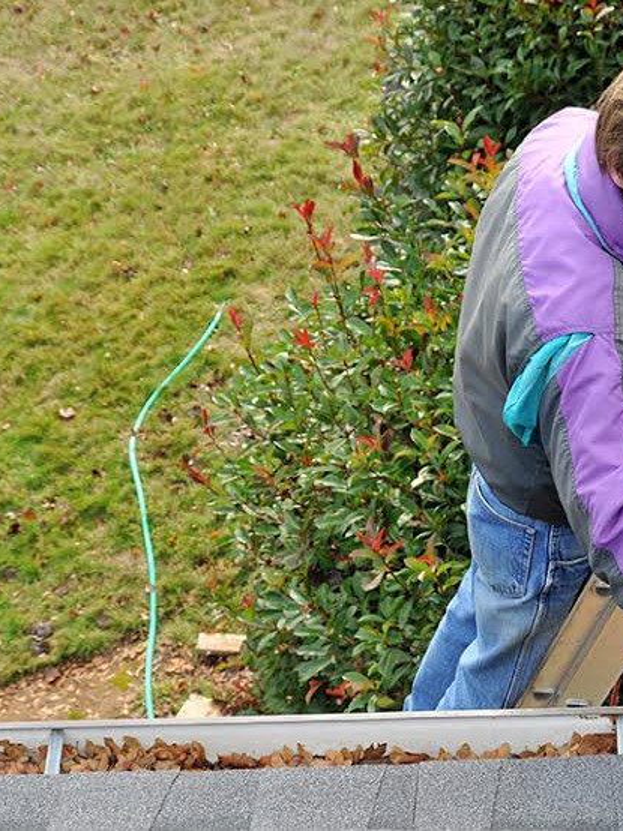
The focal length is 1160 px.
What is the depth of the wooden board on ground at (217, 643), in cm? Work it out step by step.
Edge pixels: (195, 643), (244, 645)
Real span ≈ 23.3 cm
Span in the image = √((244 - 195)² + (645 - 643)²) = 49 px
Distance = focal length · real span / span in the image = 1160 · 23.3 / 49 = 551.6 cm
